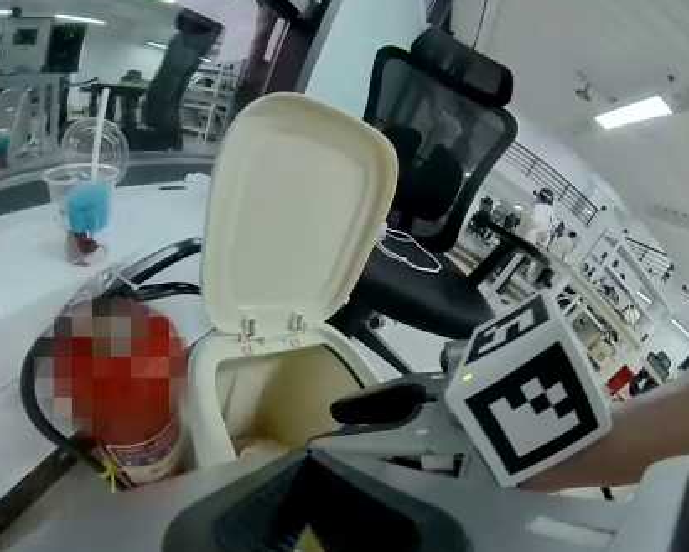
(1) Which is nearer to us in this shot, the point at x=411, y=430 or the point at x=272, y=119?
1) the point at x=411, y=430
2) the point at x=272, y=119
Solution: 1
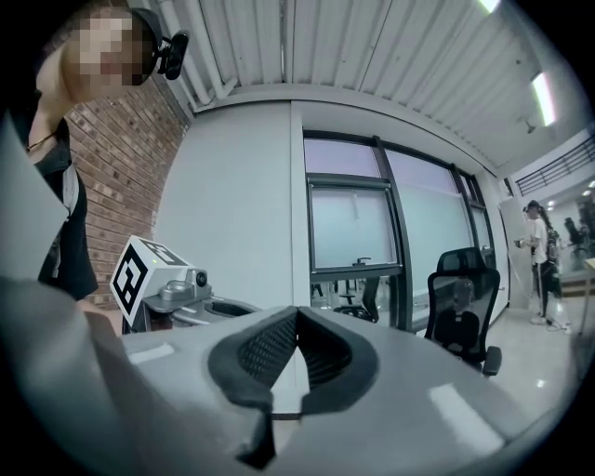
(2) Which is nearer to us in this shot, the point at x=390, y=166 or the point at x=217, y=178?
1) the point at x=217, y=178
2) the point at x=390, y=166
Solution: 1
